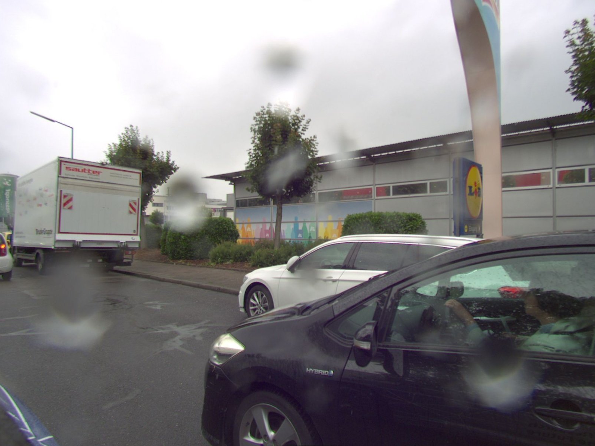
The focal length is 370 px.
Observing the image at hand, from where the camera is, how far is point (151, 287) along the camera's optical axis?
34.4 ft

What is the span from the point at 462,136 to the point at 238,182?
1520 centimetres

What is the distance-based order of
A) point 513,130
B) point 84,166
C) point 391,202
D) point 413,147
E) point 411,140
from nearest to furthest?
1. point 84,166
2. point 513,130
3. point 411,140
4. point 413,147
5. point 391,202

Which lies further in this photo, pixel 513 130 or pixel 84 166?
pixel 513 130

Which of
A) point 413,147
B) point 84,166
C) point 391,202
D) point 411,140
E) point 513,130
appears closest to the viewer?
point 84,166

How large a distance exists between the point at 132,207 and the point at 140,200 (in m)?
0.36

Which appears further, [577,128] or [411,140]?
[411,140]

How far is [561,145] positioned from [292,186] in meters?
9.87

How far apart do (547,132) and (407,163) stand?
5522mm

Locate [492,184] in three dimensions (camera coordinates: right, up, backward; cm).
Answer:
(546, 105, -1019)

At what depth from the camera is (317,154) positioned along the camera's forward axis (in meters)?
15.6

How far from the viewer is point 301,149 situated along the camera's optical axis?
15119 mm

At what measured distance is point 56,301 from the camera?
8.09 m

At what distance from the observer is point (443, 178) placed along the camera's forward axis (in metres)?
15.8

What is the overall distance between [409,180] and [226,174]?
40.2 ft

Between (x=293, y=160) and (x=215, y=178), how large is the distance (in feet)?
42.0

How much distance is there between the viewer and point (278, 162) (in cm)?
1362

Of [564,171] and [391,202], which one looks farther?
[391,202]

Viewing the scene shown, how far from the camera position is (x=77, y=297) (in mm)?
8565

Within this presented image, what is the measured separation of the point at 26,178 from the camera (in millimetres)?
14445

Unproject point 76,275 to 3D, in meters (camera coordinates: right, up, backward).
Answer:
(-7.28, -1.68, -12.51)

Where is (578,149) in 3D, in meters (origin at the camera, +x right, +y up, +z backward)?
(9.70, 2.46, -12.48)

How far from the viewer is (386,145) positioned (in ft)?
52.4
